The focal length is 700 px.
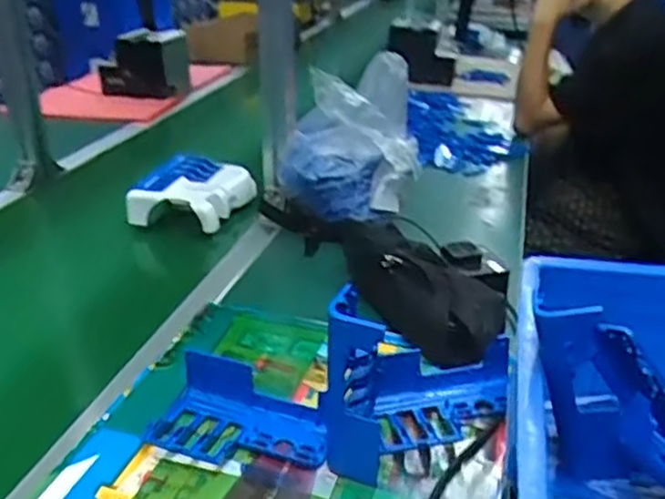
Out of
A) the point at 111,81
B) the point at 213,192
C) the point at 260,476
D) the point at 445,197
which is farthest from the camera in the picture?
the point at 111,81

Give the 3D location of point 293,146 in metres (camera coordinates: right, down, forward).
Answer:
(-0.059, -0.157, 1.062)

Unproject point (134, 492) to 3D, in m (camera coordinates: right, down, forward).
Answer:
(-0.159, 0.195, 0.564)

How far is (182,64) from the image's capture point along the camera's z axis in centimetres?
173.8

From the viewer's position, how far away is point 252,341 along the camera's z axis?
76.5cm

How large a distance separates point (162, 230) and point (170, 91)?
74.0 cm

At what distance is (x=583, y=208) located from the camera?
159.4 centimetres

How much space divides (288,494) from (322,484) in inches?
1.15

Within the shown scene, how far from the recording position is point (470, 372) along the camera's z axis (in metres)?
0.686

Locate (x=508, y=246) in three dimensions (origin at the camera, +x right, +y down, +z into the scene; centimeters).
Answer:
(29.5, -0.5, 117.5)

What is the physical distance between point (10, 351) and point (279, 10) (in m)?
0.822

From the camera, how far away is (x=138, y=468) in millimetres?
587

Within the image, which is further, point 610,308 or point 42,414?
point 42,414

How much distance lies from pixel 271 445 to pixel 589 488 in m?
0.268

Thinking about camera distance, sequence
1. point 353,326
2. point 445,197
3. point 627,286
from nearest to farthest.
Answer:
point 353,326 < point 627,286 < point 445,197

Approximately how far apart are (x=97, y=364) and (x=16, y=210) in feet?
1.133

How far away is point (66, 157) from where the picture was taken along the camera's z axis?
53.38 inches

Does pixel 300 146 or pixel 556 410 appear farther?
pixel 300 146

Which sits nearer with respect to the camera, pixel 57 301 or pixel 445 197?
pixel 445 197

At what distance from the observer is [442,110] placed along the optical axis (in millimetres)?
1649

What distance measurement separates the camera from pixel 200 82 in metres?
2.068

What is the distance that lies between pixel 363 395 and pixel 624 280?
0.292 m

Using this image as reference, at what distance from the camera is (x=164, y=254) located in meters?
1.069
